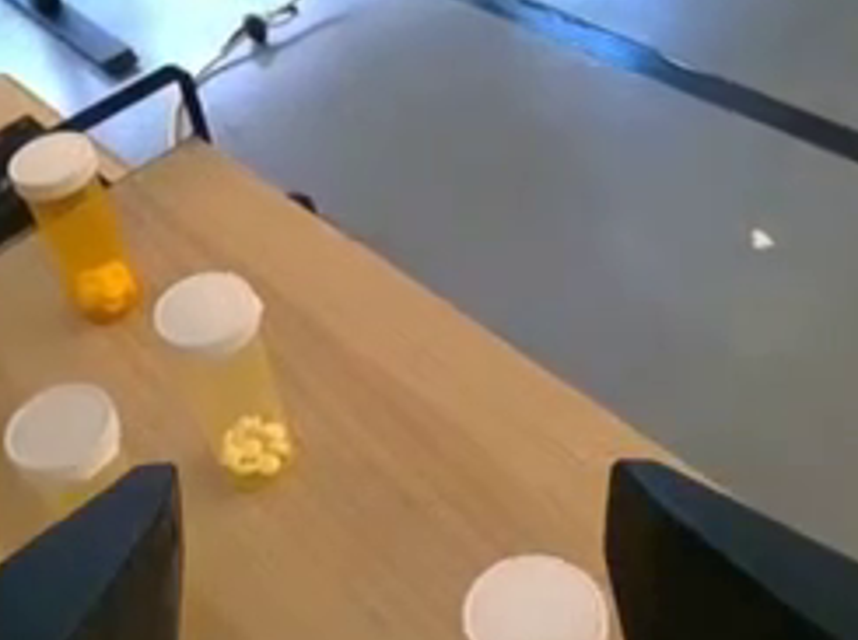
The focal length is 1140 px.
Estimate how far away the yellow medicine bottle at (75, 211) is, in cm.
37.8
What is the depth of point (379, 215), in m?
1.96
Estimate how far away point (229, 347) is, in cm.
28.0
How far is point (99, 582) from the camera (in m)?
0.08
